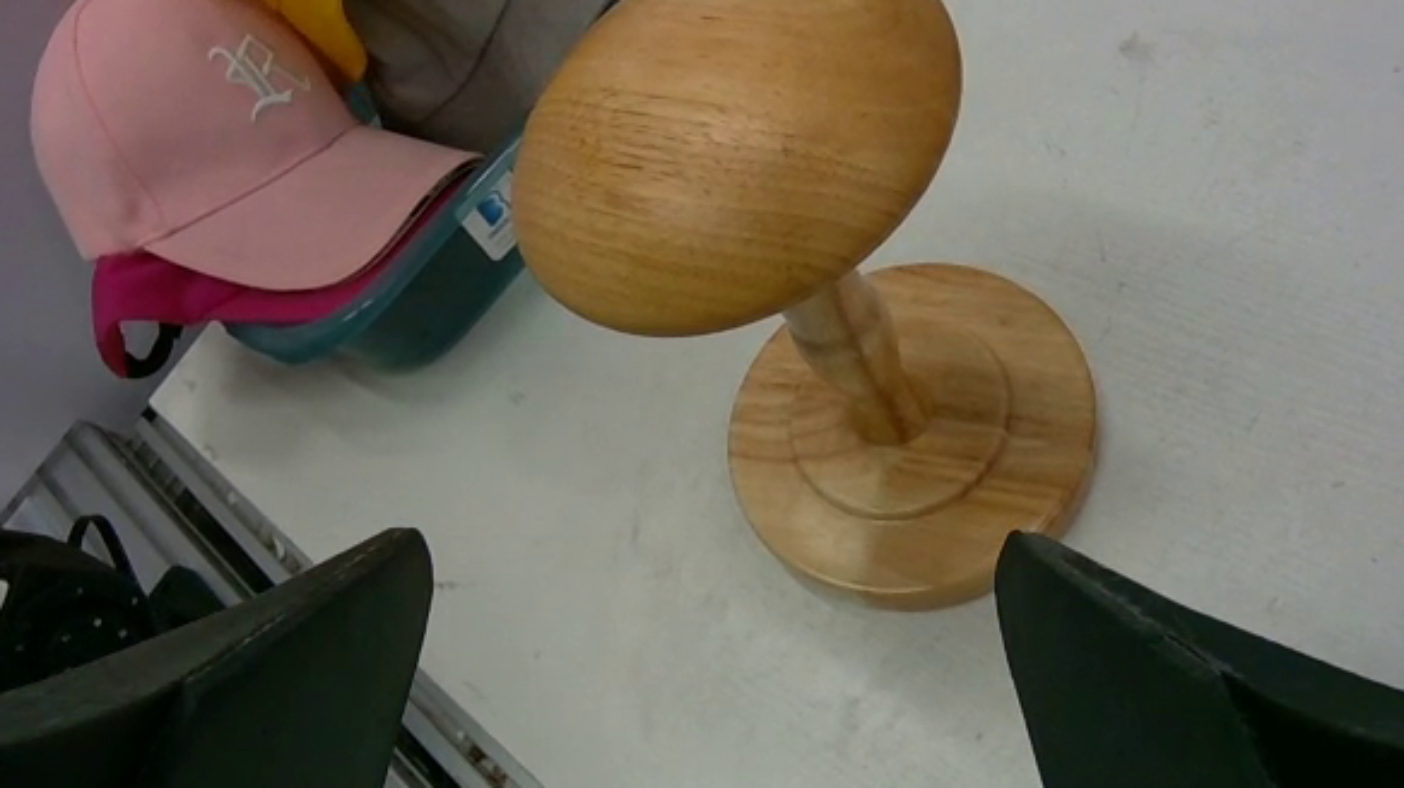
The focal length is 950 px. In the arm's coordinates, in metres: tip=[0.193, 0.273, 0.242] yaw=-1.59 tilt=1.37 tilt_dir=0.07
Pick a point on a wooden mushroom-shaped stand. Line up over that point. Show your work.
Wooden mushroom-shaped stand: pixel (747, 124)
Where the gripper would land: (982, 750)
Offset right in the image ≈ 0.004 m
Offset up in the image ≈ 0.101 m
Image right, in the arm's axes = (cos(yaw), sin(yaw)) = (cos(-1.59), sin(-1.59)) = (-0.019, -1.000)
Image up, in the arm's axes = (-sin(yaw), cos(yaw)) = (1.000, -0.019)
Move = offset right × image right + offset up × image up = 0.004 × (-0.019, -1.000) + 0.101 × (1.000, -0.019) = (0.101, -0.006) m
Goal = tip + move = (0.193, 0.273) + (0.101, -0.006) = (0.294, 0.267) m
Distance to move = √(0.101² + (-0.006)²) = 0.101 m
Lined up before moving (within 0.02 m)? 0.101 ≥ 0.02, so no
